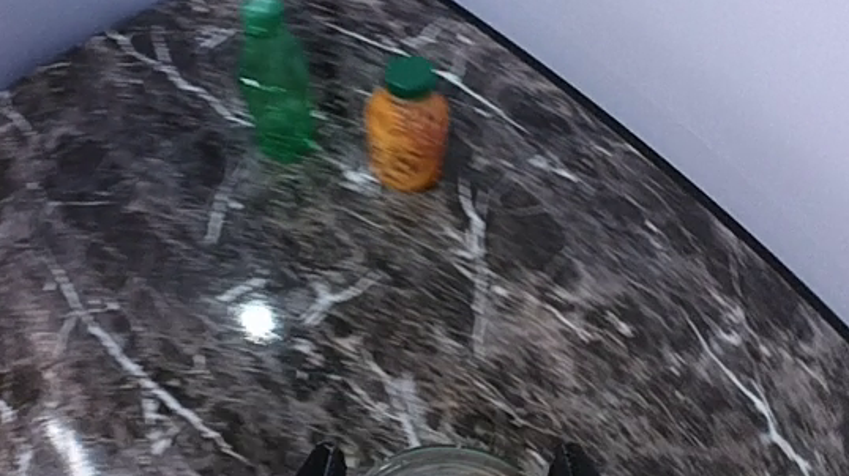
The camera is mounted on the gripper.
To move the green bottle at <273, 60> onto the spot of the orange bottle at <406, 109> by the shortest path, which way does it go in the image, right or left? -> right
Which would need a smaller patch of clear table to be put down, the cap at <409, 78> or the orange bottle at <406, 109>? -> the cap
If the aim is to nudge the orange bottle at <406, 109> so it ends up nearer the green bottle at <273, 60>, should the gripper contact the orange bottle at <406, 109> on its right or left side from the camera's perspective? -> right
Would you advise leaving a smaller empty area for the orange bottle at <406, 109> than for the cap at <409, 78> on a desk? -> no
